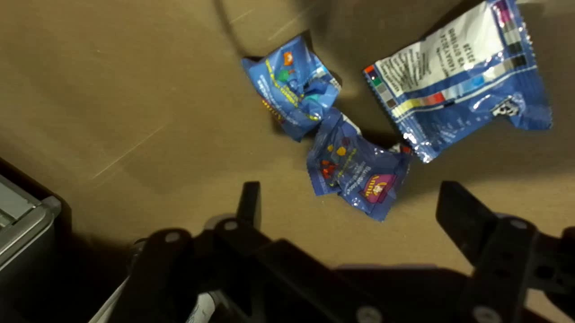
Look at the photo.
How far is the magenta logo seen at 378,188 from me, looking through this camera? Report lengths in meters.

0.225 m

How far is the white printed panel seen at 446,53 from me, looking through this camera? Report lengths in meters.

0.163 m

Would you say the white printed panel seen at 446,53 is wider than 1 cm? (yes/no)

Yes

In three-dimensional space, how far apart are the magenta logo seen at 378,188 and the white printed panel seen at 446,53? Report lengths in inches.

3.8 in

